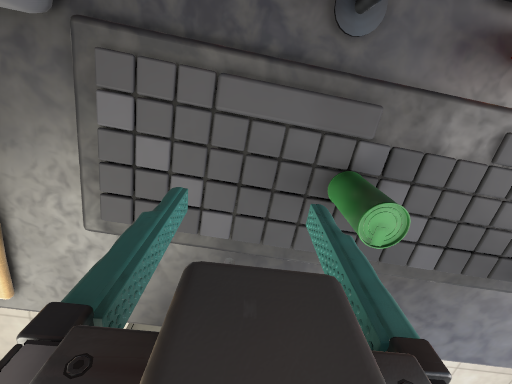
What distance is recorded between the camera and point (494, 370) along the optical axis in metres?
1.88

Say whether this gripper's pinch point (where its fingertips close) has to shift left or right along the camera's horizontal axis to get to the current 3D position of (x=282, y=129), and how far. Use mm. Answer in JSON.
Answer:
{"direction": "right", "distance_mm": 43}

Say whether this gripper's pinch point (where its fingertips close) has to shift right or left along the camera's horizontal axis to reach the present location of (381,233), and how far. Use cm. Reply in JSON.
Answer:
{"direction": "right", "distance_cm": 14.6}

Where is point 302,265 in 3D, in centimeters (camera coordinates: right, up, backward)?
(9.0, -14.1, -48.1)

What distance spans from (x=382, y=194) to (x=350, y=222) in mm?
49

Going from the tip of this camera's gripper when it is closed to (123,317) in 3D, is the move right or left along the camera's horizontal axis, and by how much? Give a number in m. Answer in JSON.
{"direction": "left", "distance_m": 0.040}

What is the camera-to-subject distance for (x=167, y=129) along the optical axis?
1.167ft

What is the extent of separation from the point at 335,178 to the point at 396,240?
0.12 meters

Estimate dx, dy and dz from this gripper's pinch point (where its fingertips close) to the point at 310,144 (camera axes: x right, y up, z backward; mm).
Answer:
(85, 80, -199)

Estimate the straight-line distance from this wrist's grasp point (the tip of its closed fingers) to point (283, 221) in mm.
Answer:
261

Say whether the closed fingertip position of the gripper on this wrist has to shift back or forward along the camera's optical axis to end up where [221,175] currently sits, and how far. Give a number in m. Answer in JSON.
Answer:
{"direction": "forward", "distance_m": 0.213}

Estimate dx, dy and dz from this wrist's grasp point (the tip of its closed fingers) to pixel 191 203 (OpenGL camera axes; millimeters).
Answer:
(-98, -8, -229)

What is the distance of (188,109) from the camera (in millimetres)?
346

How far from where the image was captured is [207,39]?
0.34 m

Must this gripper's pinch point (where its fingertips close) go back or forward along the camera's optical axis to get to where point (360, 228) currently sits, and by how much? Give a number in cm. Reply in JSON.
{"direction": "forward", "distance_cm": 11.3}

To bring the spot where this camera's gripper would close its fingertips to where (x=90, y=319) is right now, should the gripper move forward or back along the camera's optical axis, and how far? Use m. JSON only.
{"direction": "back", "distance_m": 0.099}

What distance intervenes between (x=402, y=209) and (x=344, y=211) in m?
0.07

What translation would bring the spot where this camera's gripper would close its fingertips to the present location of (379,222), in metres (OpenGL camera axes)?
(0.142, -0.024, -0.110)

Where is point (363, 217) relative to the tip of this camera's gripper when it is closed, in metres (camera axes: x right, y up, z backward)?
(0.121, -0.018, -0.103)

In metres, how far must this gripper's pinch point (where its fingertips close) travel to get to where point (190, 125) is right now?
0.23
